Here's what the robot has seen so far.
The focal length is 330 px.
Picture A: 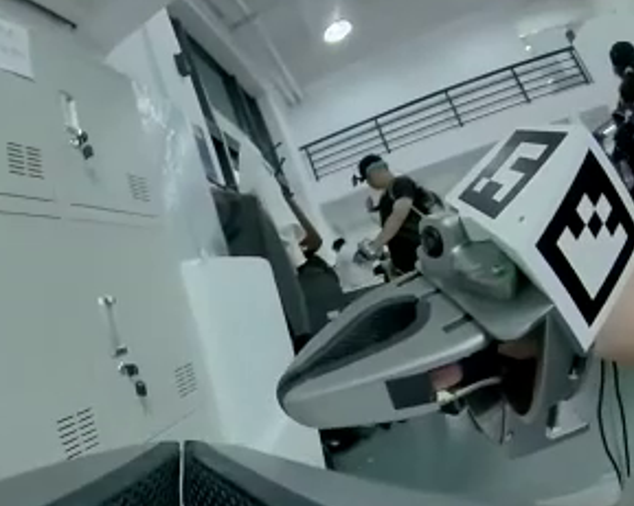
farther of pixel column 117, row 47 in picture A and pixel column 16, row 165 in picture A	pixel column 117, row 47 in picture A
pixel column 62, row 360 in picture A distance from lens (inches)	14.2
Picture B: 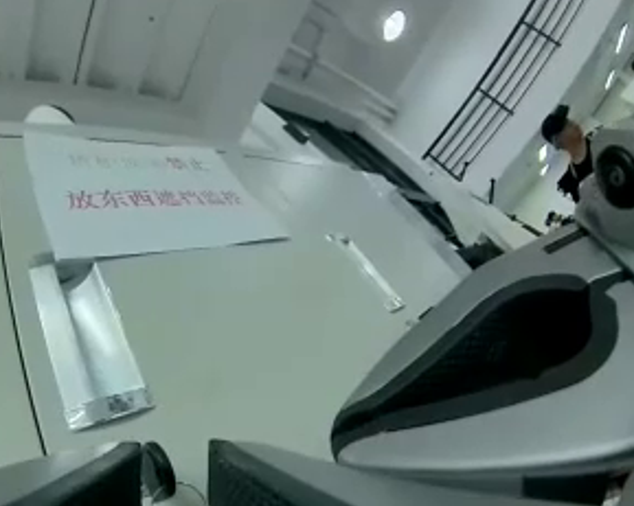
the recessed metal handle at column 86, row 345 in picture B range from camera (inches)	5.1
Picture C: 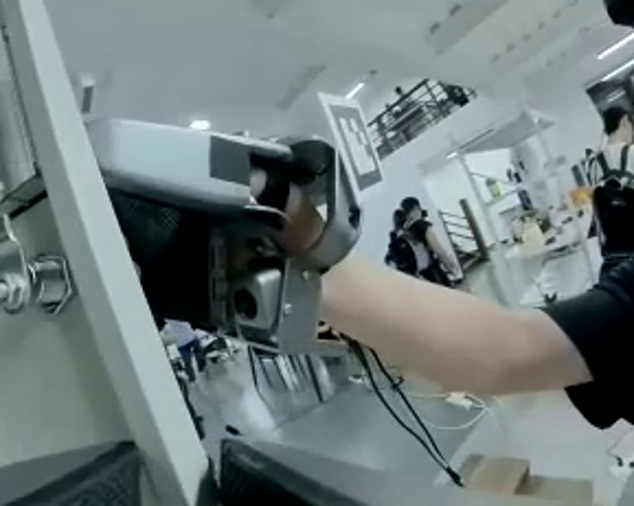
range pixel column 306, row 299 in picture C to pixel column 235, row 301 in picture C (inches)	1.4
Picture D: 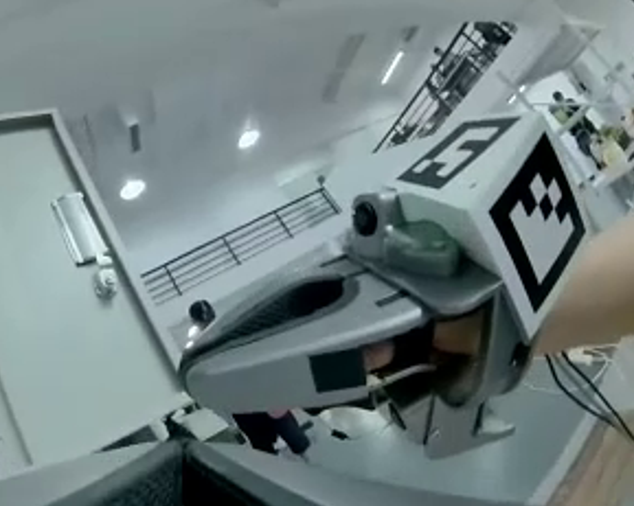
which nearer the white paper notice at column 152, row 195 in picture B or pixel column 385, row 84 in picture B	white paper notice at column 152, row 195 in picture B
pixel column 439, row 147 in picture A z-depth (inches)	246.8
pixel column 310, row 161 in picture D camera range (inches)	337.3
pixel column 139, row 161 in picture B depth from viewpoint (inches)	10.7
